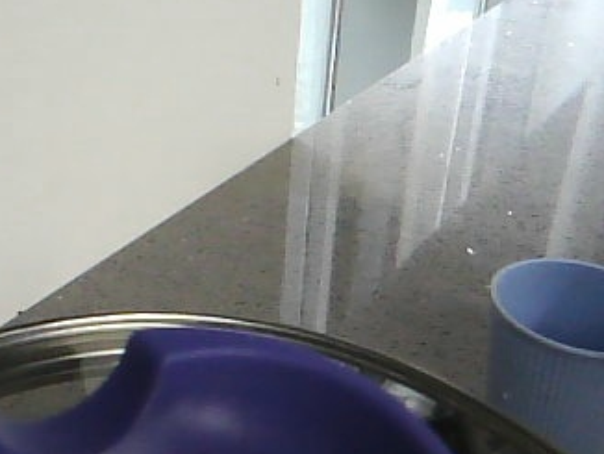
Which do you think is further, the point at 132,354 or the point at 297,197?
the point at 297,197

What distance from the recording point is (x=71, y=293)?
0.616 meters

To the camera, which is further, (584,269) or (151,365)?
(584,269)

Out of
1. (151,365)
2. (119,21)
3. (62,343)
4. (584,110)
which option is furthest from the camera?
(584,110)

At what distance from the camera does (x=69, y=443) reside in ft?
0.359

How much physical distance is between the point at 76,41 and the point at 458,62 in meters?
0.602

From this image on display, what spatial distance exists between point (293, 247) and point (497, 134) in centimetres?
29.6

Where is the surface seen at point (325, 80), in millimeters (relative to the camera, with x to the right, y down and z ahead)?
(44, -286, 1798)

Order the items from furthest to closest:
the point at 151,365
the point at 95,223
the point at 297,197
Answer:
the point at 297,197 > the point at 95,223 > the point at 151,365

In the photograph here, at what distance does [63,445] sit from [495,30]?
1128mm

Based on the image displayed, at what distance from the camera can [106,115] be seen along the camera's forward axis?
607 millimetres

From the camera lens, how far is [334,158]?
0.828m

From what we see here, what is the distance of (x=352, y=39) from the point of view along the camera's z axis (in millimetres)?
1774

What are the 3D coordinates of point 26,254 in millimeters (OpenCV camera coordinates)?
(-179, 18, 580)

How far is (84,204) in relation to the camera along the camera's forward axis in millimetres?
618

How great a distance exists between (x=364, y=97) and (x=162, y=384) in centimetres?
86.2

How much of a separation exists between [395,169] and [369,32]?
996 mm

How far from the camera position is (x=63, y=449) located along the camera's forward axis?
0.108 m

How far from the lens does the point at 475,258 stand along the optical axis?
70.0 centimetres

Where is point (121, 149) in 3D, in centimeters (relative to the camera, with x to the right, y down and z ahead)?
(-12.7, -5.5, 63.5)

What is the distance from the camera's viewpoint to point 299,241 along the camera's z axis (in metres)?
0.699

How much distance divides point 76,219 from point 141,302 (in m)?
0.074

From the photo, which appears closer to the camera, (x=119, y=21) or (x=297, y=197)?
(x=119, y=21)
